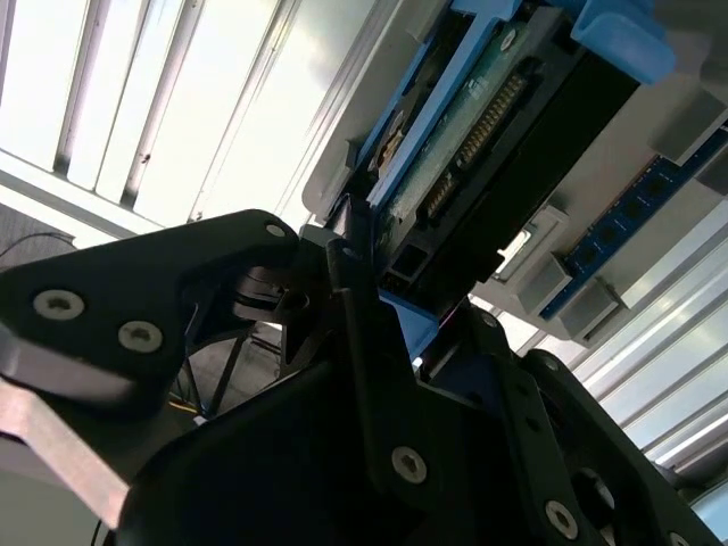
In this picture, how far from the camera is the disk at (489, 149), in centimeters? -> 10.3 cm
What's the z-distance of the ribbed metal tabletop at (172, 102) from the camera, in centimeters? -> 24.1 cm
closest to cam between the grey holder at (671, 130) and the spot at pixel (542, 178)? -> the spot at pixel (542, 178)
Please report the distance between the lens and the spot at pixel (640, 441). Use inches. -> 14.6 in
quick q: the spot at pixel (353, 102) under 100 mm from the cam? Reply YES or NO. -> NO
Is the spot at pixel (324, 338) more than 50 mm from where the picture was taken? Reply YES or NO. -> YES
